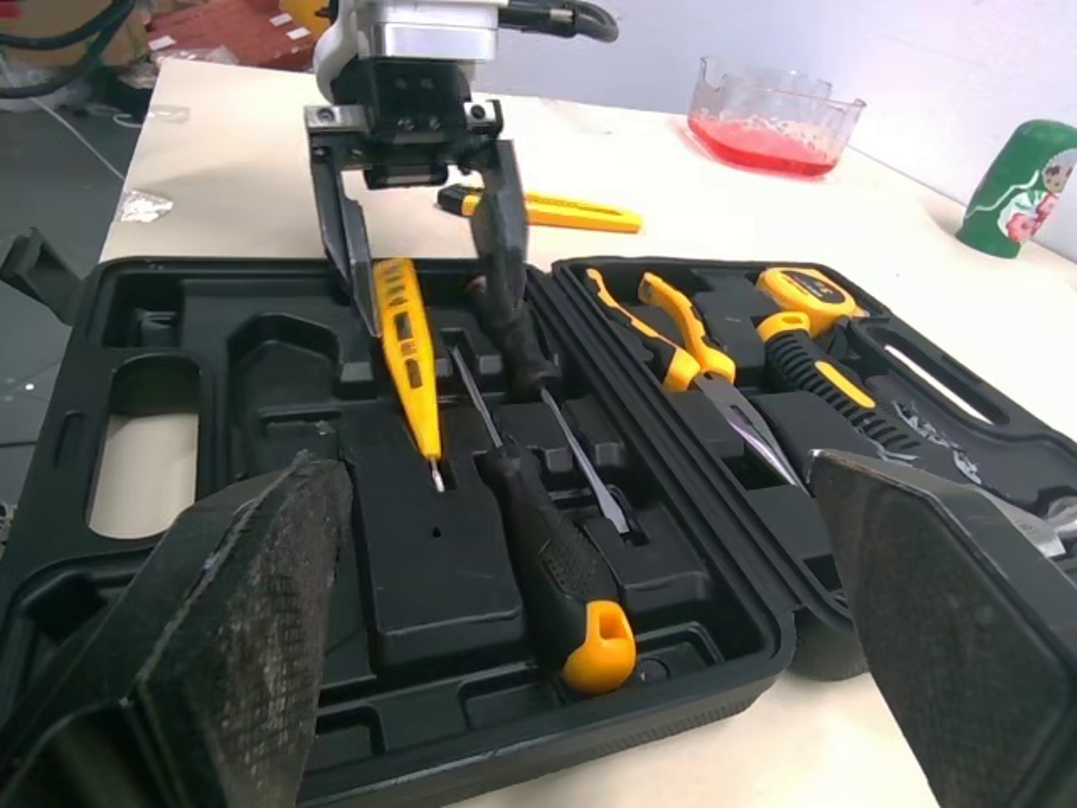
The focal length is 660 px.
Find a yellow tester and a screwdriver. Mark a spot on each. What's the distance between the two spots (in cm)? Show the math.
Yellow tester: pixel (805, 290), depth ~ 35.6 cm
Screwdriver: pixel (406, 332), depth ~ 25.3 cm
Gap across the image ~ 19.8 cm
Depth gap = 35.6 - 25.3 = 10.3 cm
Distance = sqrt(gap across the image**2 + depth gap**2) = sqrt(19.8**2 + 10.3**2) = 22.3 cm
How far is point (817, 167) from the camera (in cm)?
67.1
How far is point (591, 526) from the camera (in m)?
0.207
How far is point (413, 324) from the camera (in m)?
0.256
